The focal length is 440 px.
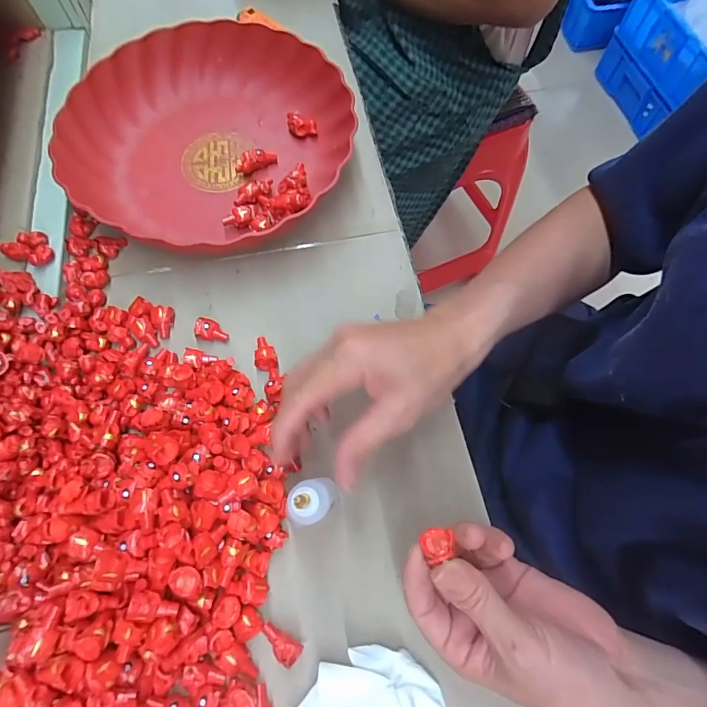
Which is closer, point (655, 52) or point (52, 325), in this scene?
point (52, 325)

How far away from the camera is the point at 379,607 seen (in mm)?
280

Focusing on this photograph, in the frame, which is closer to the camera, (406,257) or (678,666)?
(678,666)

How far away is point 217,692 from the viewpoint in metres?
0.253

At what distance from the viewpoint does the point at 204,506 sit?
0.878 ft

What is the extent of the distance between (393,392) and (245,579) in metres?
0.148

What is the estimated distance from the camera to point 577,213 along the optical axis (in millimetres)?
344

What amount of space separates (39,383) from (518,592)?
0.337m

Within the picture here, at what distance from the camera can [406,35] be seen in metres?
0.526

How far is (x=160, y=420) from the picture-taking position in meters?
0.292

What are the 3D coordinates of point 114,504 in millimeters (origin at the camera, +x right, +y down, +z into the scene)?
(-146, 92, 264)

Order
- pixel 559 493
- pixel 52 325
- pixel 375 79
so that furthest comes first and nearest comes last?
pixel 375 79
pixel 559 493
pixel 52 325

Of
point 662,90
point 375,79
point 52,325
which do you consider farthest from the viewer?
point 662,90

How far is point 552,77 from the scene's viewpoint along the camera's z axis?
4.754 feet

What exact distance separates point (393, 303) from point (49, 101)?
0.394m

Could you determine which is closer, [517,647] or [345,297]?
[517,647]

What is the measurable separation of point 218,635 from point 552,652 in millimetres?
180

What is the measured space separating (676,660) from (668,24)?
1.523m

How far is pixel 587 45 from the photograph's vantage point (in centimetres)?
141.6

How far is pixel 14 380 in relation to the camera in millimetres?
294

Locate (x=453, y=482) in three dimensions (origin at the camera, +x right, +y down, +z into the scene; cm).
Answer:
(6.9, 9.0, 31.0)

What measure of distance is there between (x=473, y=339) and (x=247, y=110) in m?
0.325

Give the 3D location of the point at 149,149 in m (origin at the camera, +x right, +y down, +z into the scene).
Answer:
(-0.194, -0.195, 0.406)
